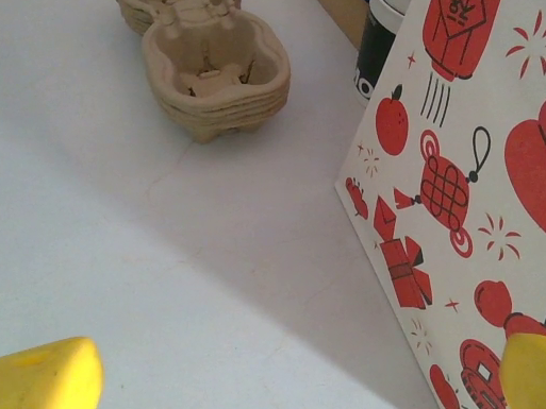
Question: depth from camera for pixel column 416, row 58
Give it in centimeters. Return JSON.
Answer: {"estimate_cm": 21.1}

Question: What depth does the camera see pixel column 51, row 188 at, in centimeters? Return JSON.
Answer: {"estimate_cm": 32.6}

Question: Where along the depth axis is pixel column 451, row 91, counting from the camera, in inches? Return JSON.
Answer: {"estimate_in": 7.5}

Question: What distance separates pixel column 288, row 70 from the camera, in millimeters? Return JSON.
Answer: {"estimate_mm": 322}

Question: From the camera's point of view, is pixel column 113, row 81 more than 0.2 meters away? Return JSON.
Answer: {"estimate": true}

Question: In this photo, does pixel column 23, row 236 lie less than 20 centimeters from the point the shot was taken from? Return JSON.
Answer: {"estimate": false}

